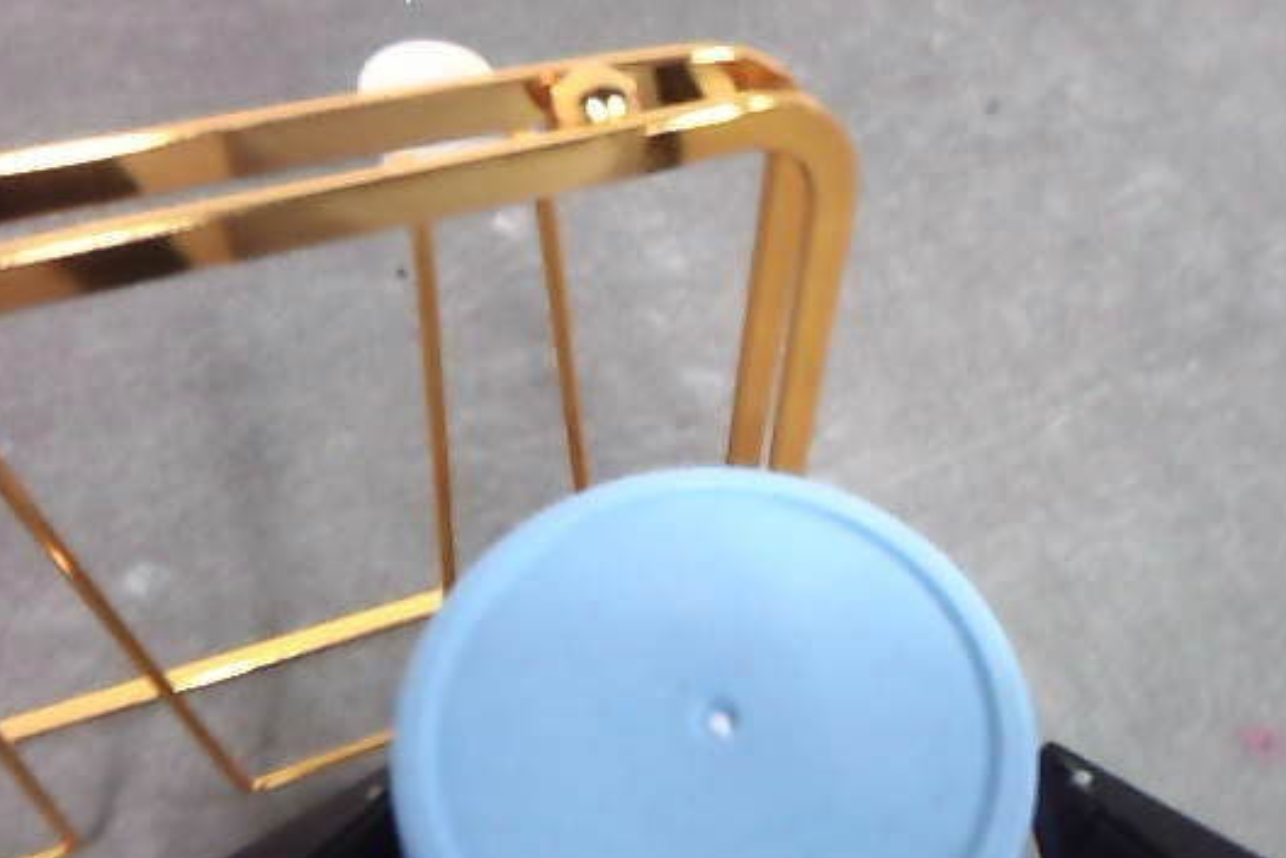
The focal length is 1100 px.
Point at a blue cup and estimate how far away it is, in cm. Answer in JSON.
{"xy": [711, 761], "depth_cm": 8.8}
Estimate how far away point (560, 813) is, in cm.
8.6
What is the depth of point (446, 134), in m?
0.106
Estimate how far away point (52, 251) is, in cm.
9.0
